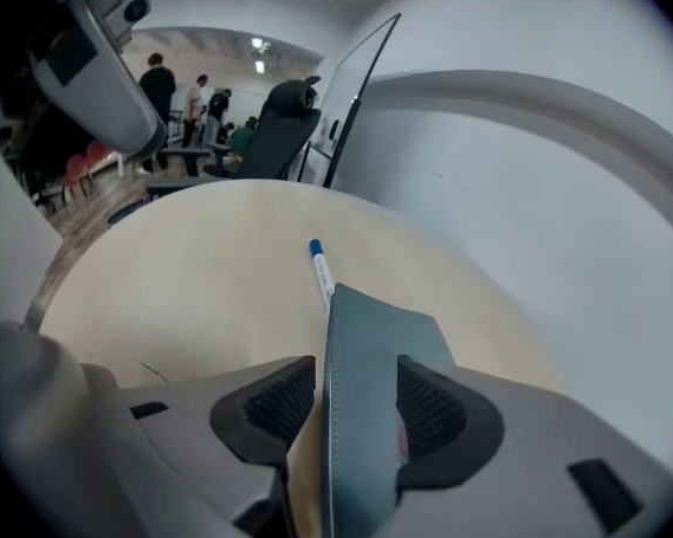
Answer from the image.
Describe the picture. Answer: A gripper's two jaws are around a grey-green, stitched-edge item on a light rounded table with a marker on it, while a black office chair and several people are in the room behind.
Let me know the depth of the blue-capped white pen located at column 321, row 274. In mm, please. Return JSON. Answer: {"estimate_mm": 216}
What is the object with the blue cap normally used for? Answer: Writing or drawing
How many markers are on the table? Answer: There is one marker on the table.
